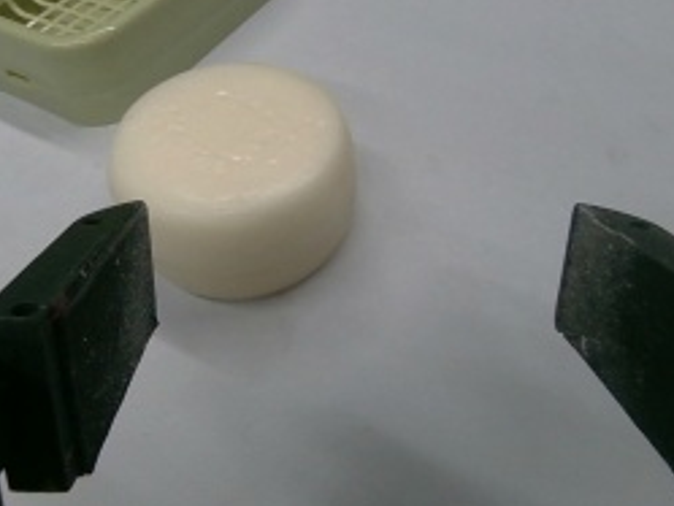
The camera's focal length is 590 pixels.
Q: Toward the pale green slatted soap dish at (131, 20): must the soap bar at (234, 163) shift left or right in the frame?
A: left
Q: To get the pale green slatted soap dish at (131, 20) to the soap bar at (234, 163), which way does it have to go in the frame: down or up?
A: down
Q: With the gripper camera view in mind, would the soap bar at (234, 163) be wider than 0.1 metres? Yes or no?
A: no
